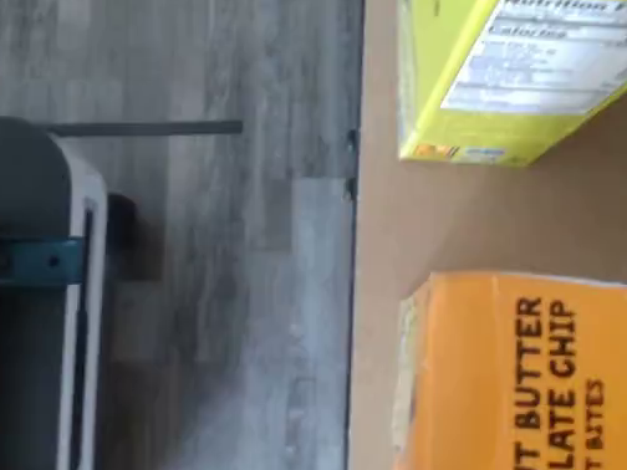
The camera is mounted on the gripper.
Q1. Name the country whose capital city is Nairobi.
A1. Kenya

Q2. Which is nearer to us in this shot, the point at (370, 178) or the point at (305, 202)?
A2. the point at (370, 178)

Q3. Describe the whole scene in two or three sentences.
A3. A yellow box and an orange box sit on a tan surface on the right side of the view. To the left is a grey wood-look floor, with a dark object with a pale edge and a teal band at the far left.

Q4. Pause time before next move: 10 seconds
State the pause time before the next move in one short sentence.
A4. The pause time is 10 seconds.

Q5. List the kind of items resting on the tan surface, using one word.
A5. Boxes

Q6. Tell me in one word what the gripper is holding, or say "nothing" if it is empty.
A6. Nothing

